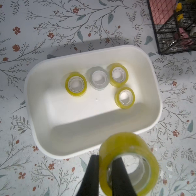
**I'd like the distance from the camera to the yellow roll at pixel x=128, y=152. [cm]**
approx. 8.3cm

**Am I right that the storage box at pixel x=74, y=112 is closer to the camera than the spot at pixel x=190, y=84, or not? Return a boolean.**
true

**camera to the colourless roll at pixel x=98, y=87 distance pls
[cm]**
approx. 25.1cm

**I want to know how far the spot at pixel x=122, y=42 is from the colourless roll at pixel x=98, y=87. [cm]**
approx. 13.8cm

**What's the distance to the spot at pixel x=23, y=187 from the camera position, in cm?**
approx. 23.4cm

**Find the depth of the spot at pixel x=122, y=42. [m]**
approx. 0.291m

